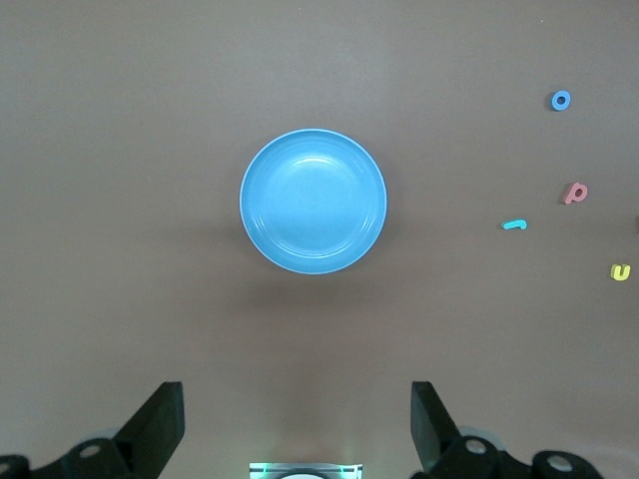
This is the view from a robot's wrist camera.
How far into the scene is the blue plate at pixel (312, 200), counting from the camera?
54.0 centimeters.
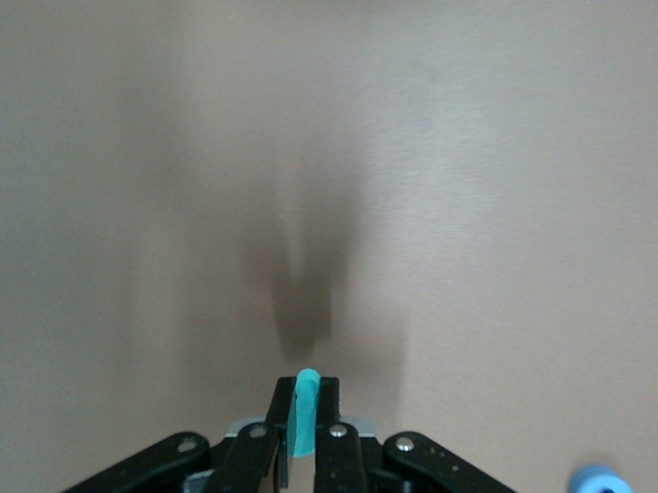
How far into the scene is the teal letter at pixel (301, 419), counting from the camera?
14.4 centimeters.
